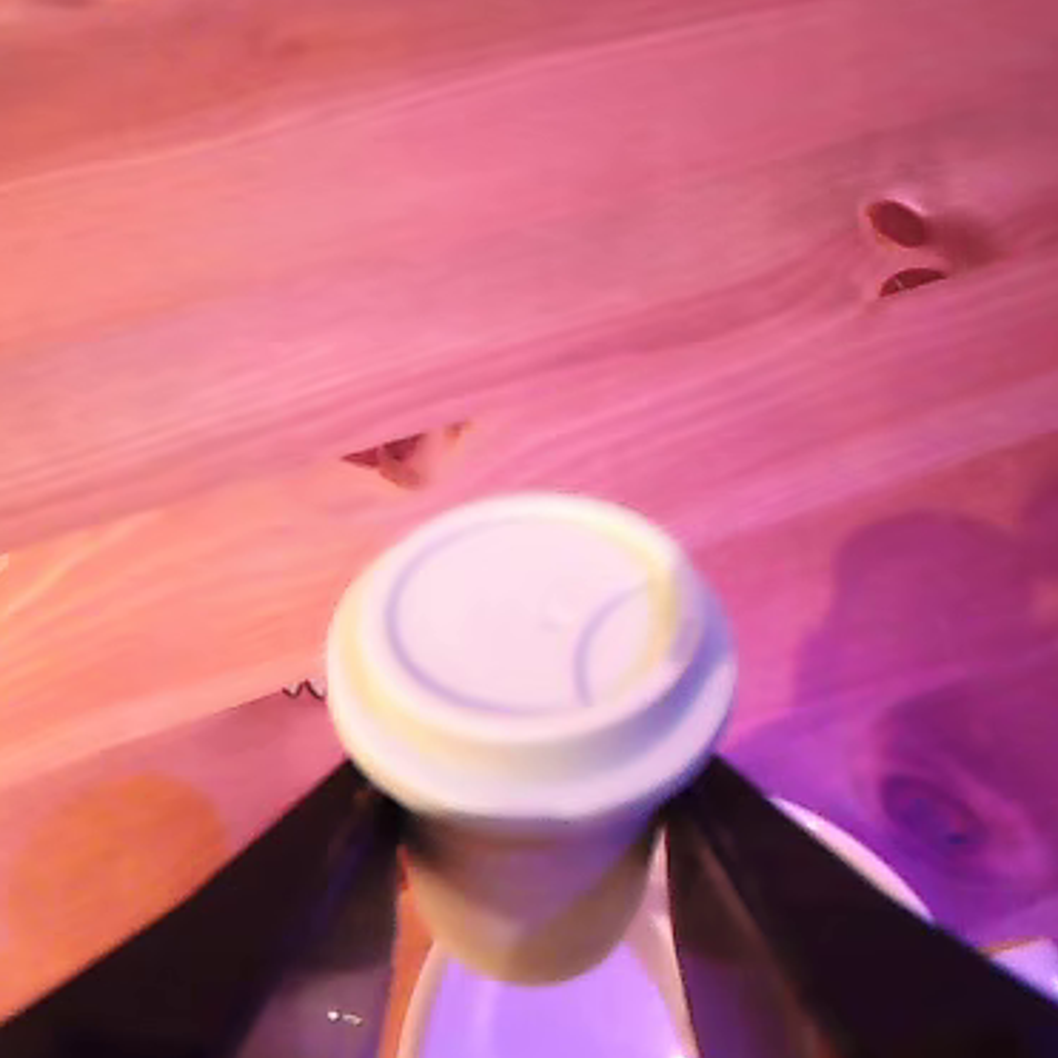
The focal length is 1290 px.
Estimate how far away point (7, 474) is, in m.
0.275
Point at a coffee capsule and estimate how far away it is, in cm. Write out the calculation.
Pixel: (531, 708)
Opposite edges: (394, 798), (732, 639)
Apparent size = sqrt((732 - 394)^2 + (798 - 639)^2) = 374 px
True size: about 3.0 cm
Depth = focal length * true size / apparent size = 1290 * 3.0 / 374 = 10.3 cm
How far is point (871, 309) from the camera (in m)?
0.317
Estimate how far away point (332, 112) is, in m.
0.324
